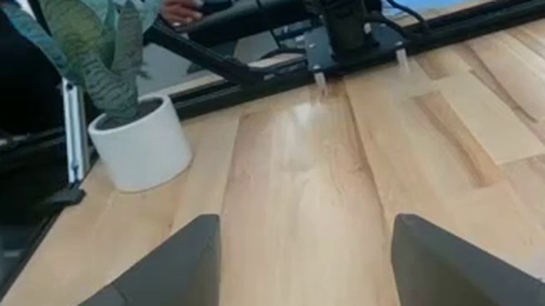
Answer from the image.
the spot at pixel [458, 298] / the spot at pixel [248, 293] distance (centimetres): 30.9
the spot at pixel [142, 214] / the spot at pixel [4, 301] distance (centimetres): 14.1
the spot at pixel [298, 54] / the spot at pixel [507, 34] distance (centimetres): 27.9
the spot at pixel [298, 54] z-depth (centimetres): 78.5
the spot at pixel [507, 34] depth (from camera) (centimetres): 65.8
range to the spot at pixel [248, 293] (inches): 14.8
